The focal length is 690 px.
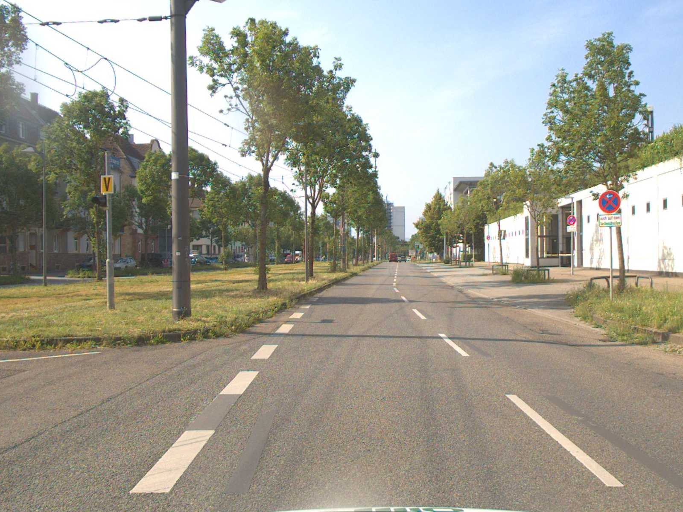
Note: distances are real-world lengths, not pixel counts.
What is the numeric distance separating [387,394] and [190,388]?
237 cm

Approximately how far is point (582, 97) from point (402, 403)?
20022 millimetres

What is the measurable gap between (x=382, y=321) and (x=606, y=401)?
9.22m

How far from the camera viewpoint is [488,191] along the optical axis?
48.9m

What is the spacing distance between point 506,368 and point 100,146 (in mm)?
30673

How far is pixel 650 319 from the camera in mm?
13931

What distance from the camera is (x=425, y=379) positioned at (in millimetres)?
8880

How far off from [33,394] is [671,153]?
3397cm

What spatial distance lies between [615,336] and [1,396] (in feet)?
36.4

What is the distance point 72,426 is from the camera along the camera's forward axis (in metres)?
6.52

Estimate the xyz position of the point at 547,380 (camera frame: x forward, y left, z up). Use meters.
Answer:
(8.76, -2.65, -1.53)

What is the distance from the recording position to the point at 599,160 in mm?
22705

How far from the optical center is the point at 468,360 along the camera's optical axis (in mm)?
10354

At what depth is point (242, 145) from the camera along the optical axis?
69.3 feet

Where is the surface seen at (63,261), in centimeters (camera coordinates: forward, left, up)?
(7615, 3007, -61)

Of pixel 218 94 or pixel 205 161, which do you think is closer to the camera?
pixel 218 94

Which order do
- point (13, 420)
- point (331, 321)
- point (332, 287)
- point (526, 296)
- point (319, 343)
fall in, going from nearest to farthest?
point (13, 420)
point (319, 343)
point (331, 321)
point (526, 296)
point (332, 287)

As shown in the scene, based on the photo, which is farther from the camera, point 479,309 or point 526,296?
point 526,296

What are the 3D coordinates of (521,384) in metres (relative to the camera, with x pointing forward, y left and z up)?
(8.51, -2.25, -1.53)

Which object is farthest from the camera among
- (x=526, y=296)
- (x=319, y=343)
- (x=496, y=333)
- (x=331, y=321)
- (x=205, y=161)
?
(x=205, y=161)

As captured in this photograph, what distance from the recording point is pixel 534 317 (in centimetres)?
1816

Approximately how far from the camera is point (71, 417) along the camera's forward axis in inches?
270

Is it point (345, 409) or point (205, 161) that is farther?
point (205, 161)
